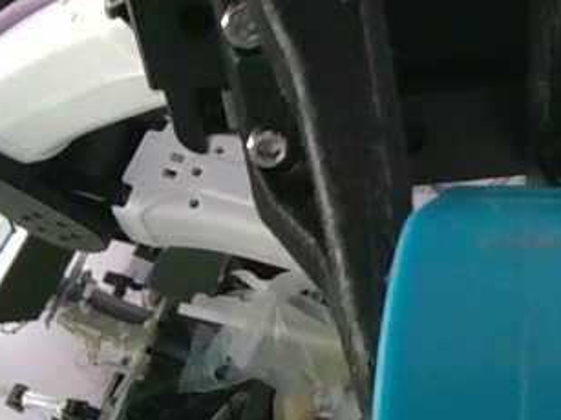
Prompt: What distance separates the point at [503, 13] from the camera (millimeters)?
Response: Around 122 mm.

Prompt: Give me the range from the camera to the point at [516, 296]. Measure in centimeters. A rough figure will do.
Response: Close to 6 cm.

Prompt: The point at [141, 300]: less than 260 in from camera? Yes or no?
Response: Yes.

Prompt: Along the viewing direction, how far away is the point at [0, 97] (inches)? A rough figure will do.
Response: I'd say 15 in.

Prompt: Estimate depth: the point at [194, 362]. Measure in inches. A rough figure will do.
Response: It's 36 in away.

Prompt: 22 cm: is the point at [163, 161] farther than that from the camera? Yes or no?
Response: Yes.

